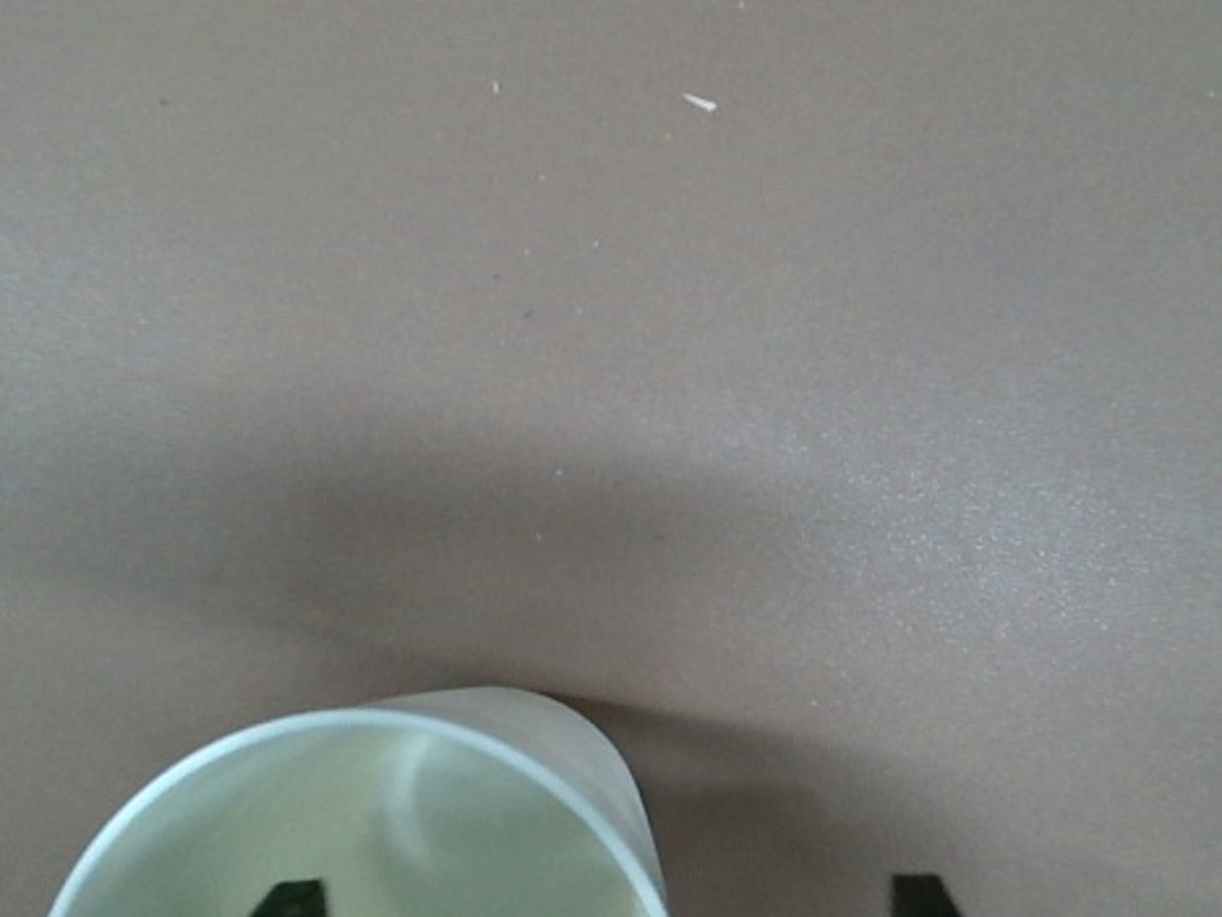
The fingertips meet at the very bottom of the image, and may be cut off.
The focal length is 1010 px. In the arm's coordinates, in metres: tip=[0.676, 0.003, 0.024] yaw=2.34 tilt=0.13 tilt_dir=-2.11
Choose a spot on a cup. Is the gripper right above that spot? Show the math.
Cup: at (471, 824)
Spot straight below the gripper: (622, 852)
Gap right in the picture ~ -0.028 m
Gap up in the picture ~ 0.005 m
Picture right, in the arm's axes = (cos(yaw), sin(yaw)) = (cos(2.34), sin(2.34)) = (-0.696, 0.718)
Picture up, in the arm's axes = (-sin(yaw), cos(yaw)) = (-0.718, -0.696)
Move = gap right * picture right + gap up * picture up = -0.028 * (-0.696, 0.718) + 0.005 * (-0.718, -0.696) = (0.016, -0.024) m
Goal = tip + move = (0.676, 0.003) + (0.016, -0.024) = (0.692, -0.021) m
Length of the move = sqrt(0.016**2 + (-0.024)**2) = 0.029 m
Lined up (within 0.02 m)? 0.029 >= 0.02, so no
